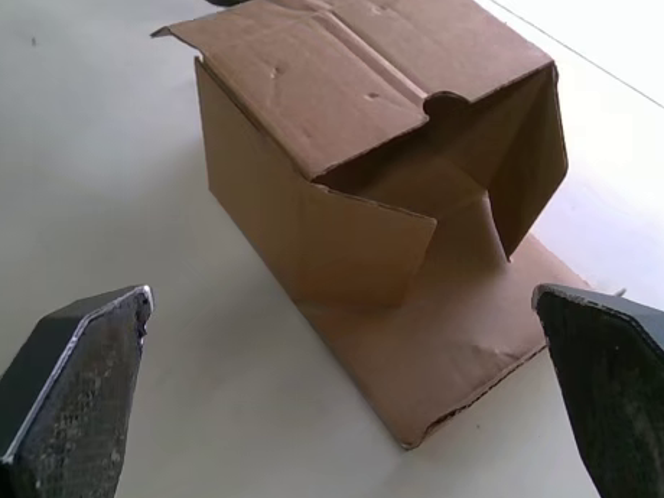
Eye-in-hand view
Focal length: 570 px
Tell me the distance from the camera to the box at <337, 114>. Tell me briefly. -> That's 17.1 cm.
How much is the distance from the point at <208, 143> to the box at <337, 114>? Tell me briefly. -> It's about 6.1 cm.
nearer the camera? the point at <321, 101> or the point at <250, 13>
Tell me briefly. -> Going with the point at <321, 101>.
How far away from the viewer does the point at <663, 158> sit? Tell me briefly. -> Depth: 25.5 cm.
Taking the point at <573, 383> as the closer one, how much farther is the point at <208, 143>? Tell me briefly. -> Looks like 11.8 cm.
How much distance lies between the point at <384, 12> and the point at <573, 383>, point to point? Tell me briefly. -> It's about 15.9 cm.
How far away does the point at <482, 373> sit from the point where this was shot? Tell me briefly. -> It's about 19.0 cm away.
